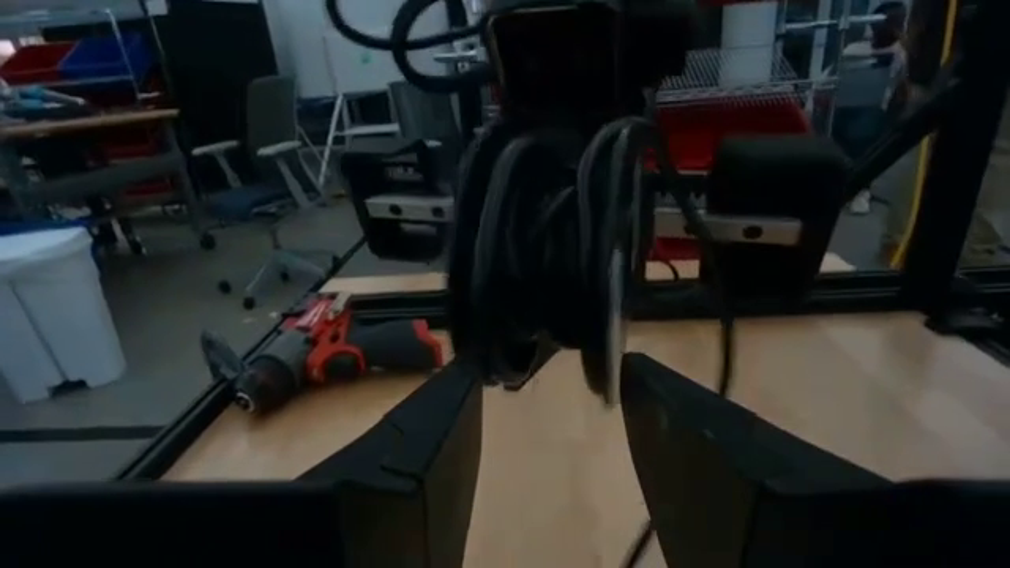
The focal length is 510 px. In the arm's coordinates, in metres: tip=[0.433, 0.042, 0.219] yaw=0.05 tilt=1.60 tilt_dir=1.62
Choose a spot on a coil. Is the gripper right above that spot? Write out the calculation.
Coil: at (545, 237)
Where the gripper would land: below the image
Gap right in the image: about 0.001 m
Gap up in the image: about 0.023 m
Image right, in the arm's axes = (cos(yaw), sin(yaw)) = (cos(0.05), sin(0.05)) = (0.999, 0.050)
Image up, in the arm's axes = (-sin(yaw), cos(yaw)) = (-0.050, 0.999)
Move = gap right * image right + gap up * image up = 0.001 * (0.999, 0.050) + 0.023 * (-0.050, 0.999) = (0.000, 0.023) m
New position = tip + move = (0.433, 0.042) + (0.000, 0.023) = (0.433, 0.065) m
Distance to move = sqrt(0.000^2 + 0.023^2) = 0.023 m
Lined up (within 0.02 m)? 0.023 >= 0.02, so no
